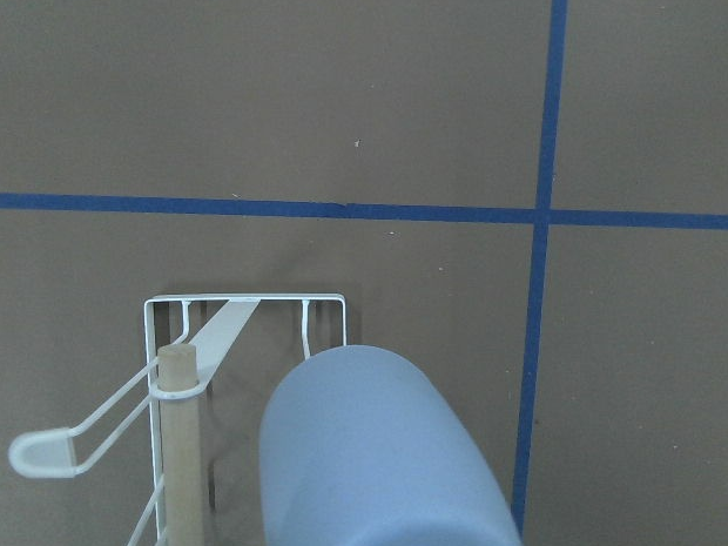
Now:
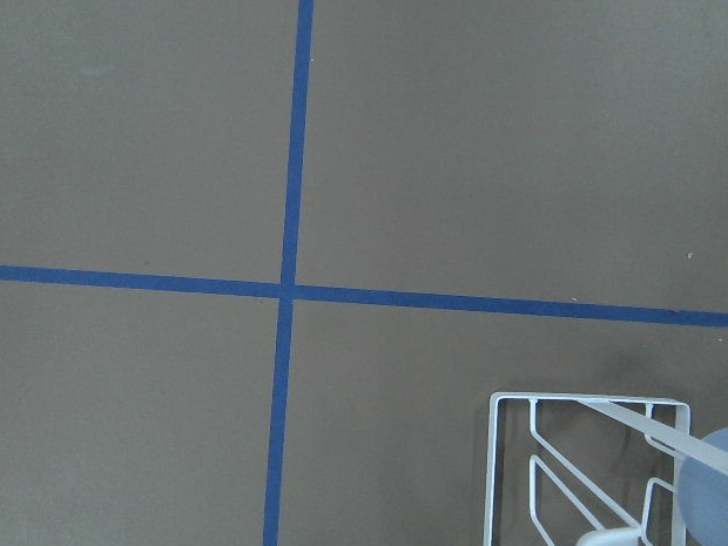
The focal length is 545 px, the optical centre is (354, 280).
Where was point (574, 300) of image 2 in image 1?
[235, 196]
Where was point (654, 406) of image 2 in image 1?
[322, 303]
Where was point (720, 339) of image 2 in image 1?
[391, 233]
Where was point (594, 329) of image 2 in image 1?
[258, 226]
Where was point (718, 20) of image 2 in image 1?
out of view
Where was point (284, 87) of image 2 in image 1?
out of view
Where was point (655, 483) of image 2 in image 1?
hidden
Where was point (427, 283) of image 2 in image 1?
[75, 183]
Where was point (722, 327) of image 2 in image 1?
[394, 219]
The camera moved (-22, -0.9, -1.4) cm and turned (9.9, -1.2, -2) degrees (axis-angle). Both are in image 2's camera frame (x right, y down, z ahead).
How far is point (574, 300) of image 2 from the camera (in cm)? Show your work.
Match in image 1: (235, 196)
Lens distortion: small
With the camera's turn undone = (235, 196) rotated by (-9.9, 1.2, 2) degrees = (250, 287)
Shift in x = 250 - 574 = -324 px
Pixels from centre = 250 - 354 = -104 px
Depth = (focal length * move right - pixels from centre * move ahead) / shift = (545 * (-22) - (-104) * (-1.4)) / (-324) = (-11990 - 145.6) / (-324) = -12135.6 / (-324) = 37.5 cm
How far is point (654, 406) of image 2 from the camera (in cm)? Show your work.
Match in image 1: (322, 303)
Lens distortion: small
With the camera's turn undone = (322, 303) rotated by (-9.9, 1.2, 2) degrees = (330, 398)
Shift in x = 330 - 654 = -324 px
Pixels from centre = 330 - 354 = -24 px
Depth = (focal length * move right - pixels from centre * move ahead) / shift = (545 * (-22) - (-24) * (-1.4)) / (-324) = (-11990 - 33.6) / (-324) = -12023.6 / (-324) = 37.1 cm
